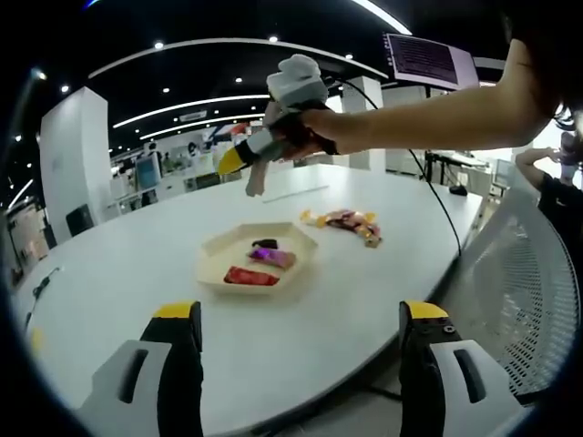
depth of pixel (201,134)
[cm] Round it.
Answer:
527
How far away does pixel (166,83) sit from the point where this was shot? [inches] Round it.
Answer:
95
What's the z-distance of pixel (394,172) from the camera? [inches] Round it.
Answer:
186
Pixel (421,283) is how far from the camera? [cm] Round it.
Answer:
23
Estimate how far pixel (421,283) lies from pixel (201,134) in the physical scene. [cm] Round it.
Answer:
675
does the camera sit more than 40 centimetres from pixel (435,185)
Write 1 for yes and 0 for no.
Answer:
1
